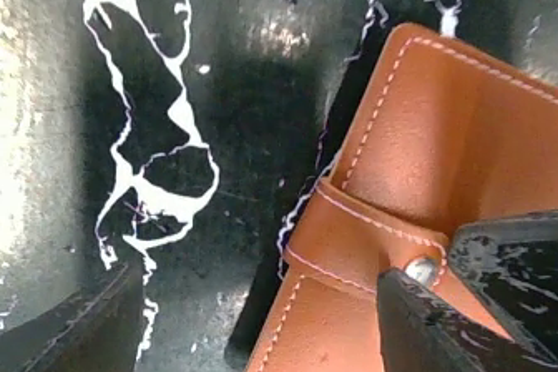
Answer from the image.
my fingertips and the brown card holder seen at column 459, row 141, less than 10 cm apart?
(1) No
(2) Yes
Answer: 2
